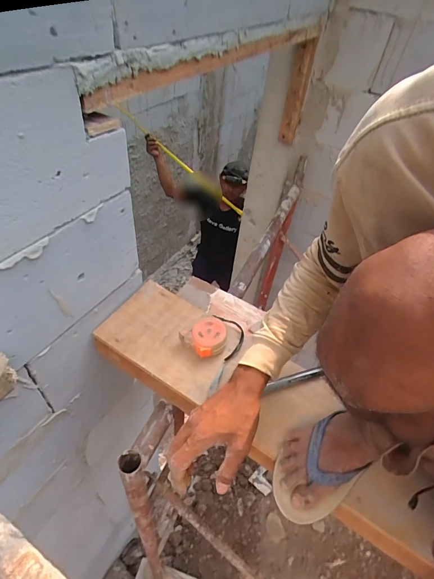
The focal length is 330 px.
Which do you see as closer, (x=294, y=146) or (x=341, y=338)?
(x=341, y=338)

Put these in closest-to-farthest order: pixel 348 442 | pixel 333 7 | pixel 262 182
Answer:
pixel 348 442 < pixel 333 7 < pixel 262 182

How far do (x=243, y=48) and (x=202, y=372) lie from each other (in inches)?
26.14

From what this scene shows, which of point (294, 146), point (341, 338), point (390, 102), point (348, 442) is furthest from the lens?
point (294, 146)

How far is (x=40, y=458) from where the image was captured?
0.717 meters

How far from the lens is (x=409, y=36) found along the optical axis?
0.956 metres

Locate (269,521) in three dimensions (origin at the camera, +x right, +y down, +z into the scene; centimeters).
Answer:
(31.1, 137.7, 197.5)

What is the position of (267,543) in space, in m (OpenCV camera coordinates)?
(0.288, 1.452, 1.908)

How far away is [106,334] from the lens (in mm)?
676

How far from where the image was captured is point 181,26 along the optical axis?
0.492 m

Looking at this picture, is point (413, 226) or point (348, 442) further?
point (348, 442)

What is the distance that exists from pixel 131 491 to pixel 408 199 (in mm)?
663

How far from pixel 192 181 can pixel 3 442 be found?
169.8cm

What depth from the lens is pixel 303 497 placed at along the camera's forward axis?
1.591 feet

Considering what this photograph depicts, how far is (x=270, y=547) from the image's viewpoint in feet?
6.212

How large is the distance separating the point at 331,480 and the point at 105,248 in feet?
1.718

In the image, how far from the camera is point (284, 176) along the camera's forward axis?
4.588ft

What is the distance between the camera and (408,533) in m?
0.471

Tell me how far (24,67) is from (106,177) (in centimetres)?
18.9

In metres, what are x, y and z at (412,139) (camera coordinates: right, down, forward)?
(0.130, -0.100, 0.222)

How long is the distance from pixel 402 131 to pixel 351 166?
0.051 metres

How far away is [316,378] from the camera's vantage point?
62.9cm

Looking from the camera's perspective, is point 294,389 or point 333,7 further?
point 333,7
